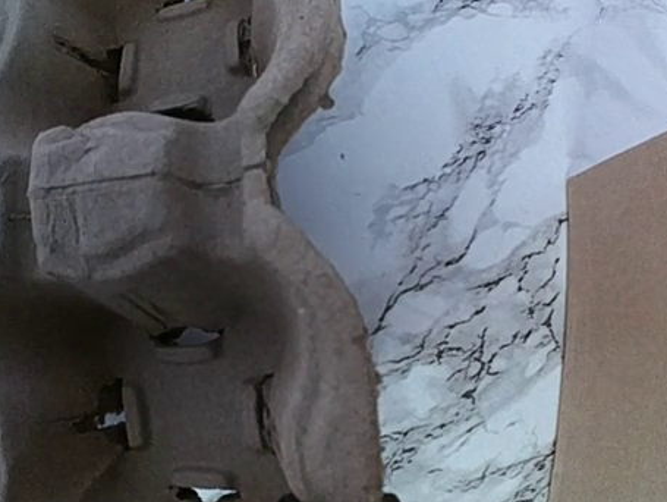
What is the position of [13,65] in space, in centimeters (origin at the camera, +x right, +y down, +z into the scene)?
(-8.1, -4.7, 10.2)

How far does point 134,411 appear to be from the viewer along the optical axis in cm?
11.9

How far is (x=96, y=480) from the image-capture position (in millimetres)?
109

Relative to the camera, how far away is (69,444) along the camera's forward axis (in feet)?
0.344

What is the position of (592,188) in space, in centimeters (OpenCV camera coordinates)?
(9.7, -2.3, 16.7)

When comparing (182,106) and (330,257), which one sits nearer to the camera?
(182,106)

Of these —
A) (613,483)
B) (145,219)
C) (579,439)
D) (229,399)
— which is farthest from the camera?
(579,439)

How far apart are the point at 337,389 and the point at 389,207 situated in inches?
3.98

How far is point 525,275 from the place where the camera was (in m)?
0.175

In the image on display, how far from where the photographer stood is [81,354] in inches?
4.40

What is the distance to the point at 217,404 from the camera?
11.8 centimetres

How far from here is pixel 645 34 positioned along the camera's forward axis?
205mm

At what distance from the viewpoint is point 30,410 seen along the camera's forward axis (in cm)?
9.6

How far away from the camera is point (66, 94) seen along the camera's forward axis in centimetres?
12.2

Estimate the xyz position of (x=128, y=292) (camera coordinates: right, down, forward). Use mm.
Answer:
(-40, 8, 92)

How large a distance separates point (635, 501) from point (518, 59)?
0.571 feet

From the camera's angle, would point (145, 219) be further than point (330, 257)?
No

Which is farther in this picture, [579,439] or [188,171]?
[579,439]

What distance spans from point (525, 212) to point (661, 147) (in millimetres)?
60

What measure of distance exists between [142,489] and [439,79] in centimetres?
17.1

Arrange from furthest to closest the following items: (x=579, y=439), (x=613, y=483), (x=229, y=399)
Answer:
(x=579, y=439) > (x=613, y=483) > (x=229, y=399)

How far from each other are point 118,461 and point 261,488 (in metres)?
0.041

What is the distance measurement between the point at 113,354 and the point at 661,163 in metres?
0.169
